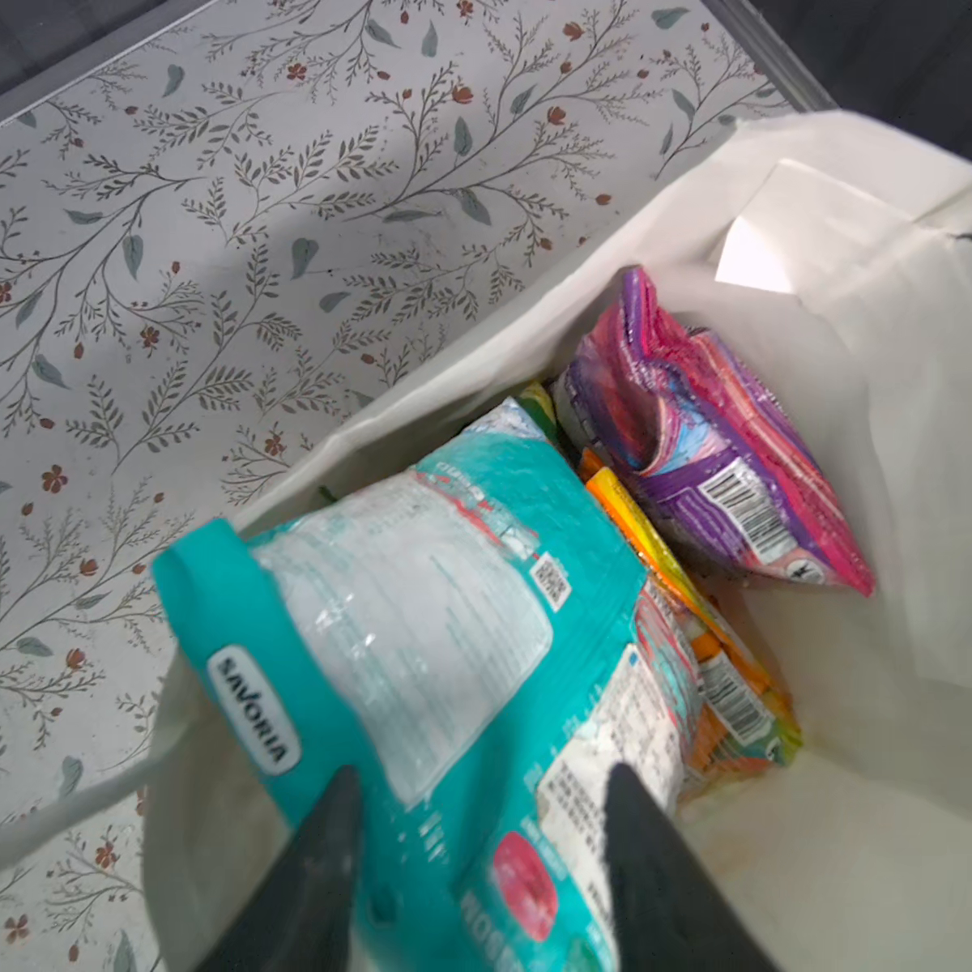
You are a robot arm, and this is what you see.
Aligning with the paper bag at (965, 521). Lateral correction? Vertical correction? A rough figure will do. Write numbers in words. Five inches to the right / one inch up.
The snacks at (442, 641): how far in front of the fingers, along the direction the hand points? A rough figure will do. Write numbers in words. One inch.
